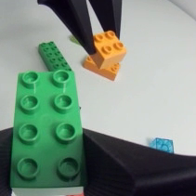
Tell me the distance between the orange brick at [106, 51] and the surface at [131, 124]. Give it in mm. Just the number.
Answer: 167
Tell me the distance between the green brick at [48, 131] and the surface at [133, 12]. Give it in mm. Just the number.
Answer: 606
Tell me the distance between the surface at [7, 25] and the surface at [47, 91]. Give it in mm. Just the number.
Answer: 404
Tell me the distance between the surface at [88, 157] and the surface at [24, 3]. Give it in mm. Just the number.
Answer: 552
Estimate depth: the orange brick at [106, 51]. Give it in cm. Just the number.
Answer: 21
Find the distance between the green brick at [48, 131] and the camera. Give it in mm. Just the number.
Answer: 97
